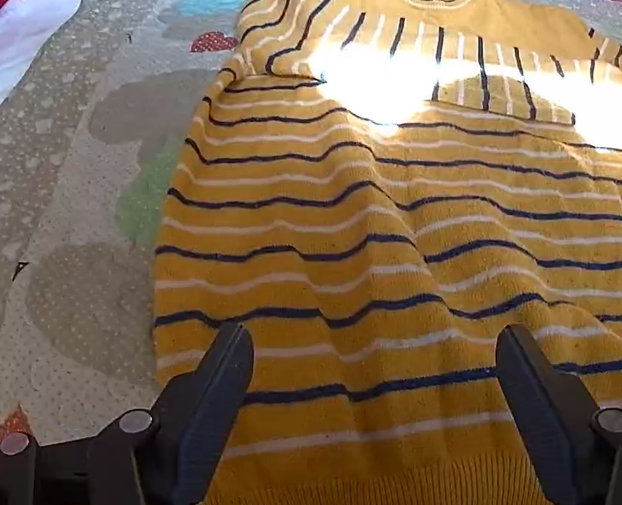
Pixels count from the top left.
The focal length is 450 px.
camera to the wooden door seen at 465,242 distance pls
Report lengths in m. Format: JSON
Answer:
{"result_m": null}
